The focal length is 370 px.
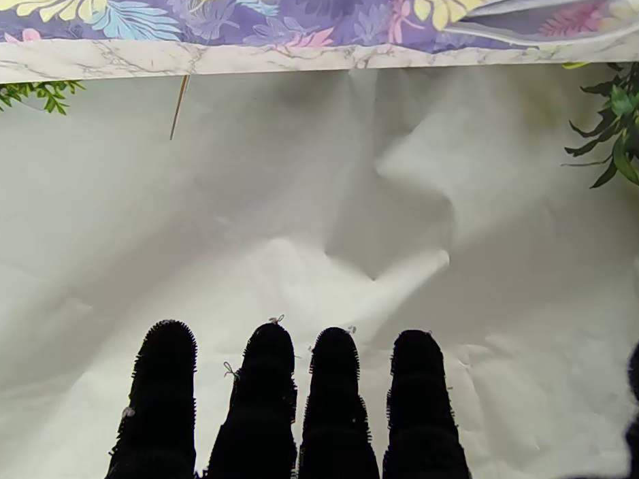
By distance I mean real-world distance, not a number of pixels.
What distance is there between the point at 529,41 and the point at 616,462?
0.86 metres

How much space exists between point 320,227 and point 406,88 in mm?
348

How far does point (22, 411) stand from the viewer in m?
0.52

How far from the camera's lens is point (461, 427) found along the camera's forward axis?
0.73 metres

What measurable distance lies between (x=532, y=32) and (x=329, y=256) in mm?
423

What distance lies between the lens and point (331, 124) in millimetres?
674

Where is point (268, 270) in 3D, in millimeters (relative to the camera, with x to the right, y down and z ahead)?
(-85, 52, 620)

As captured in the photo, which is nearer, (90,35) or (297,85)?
(90,35)

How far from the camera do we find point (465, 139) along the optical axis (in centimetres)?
79.8

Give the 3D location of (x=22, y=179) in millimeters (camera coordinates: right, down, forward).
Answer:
(-411, -84, 516)

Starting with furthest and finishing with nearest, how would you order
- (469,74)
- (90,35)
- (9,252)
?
(469,74)
(9,252)
(90,35)

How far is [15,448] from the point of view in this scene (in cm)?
51.9

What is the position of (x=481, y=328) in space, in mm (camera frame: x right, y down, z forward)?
(341, 189, 777)

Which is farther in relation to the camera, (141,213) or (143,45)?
(141,213)

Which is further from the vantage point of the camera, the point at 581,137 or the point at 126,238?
the point at 581,137

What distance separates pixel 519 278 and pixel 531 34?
0.57m

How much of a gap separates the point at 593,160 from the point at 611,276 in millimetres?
268

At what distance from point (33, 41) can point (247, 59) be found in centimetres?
20.7

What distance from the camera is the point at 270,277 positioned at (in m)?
0.62

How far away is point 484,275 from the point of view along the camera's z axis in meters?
0.81

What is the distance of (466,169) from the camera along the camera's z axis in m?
0.81

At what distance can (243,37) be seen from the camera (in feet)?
1.17

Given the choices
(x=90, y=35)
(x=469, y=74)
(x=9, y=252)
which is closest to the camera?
(x=90, y=35)
